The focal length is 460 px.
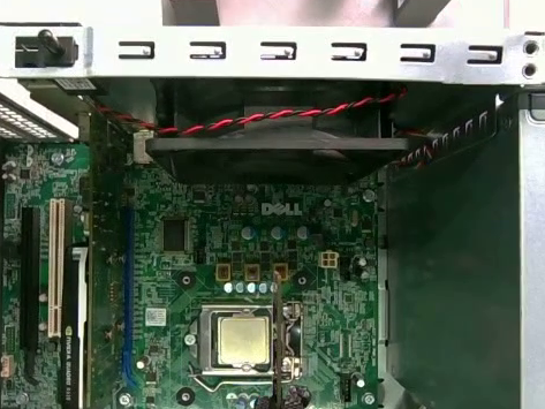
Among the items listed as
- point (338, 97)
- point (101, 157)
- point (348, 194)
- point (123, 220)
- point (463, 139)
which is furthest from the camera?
point (348, 194)

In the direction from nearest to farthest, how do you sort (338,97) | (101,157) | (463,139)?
(338,97) < (463,139) < (101,157)

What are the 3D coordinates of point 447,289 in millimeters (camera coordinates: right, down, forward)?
(83, 41, 218)

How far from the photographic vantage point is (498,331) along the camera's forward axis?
0.566 ft

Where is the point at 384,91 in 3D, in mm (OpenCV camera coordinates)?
(38, -39, 161)

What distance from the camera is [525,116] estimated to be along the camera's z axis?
0.541ft

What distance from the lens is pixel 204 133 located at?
0.15 m

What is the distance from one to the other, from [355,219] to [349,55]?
168 millimetres

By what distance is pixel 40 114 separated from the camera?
23.5 centimetres

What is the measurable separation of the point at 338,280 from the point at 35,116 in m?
0.20

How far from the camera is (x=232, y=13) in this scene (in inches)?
12.47

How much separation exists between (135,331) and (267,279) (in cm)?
9.2

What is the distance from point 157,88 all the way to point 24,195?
0.19 m

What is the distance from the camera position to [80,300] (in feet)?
0.71

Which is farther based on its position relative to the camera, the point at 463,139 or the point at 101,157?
the point at 101,157

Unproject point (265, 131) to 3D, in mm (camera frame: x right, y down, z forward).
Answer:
(-3, -24, 157)

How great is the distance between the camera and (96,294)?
0.734 ft

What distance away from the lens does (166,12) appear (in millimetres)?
318

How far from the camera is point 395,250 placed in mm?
292

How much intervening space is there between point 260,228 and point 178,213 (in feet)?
0.18

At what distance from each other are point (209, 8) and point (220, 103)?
0.16 meters

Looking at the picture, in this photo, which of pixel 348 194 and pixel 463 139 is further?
pixel 348 194

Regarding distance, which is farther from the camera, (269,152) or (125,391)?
(125,391)
